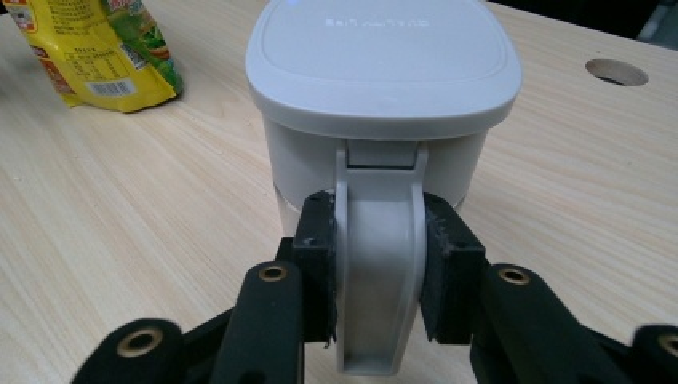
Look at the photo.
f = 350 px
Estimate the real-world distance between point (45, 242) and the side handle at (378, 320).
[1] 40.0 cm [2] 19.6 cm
[2] 19.6 cm
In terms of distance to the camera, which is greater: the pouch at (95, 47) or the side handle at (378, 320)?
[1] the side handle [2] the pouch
[2] the pouch
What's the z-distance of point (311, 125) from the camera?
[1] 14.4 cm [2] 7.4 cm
[2] 7.4 cm
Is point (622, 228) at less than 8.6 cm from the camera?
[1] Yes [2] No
[2] No
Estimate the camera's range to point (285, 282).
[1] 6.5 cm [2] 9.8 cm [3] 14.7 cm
[1] 6.5 cm
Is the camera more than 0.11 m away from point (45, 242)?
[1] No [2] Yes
[2] Yes
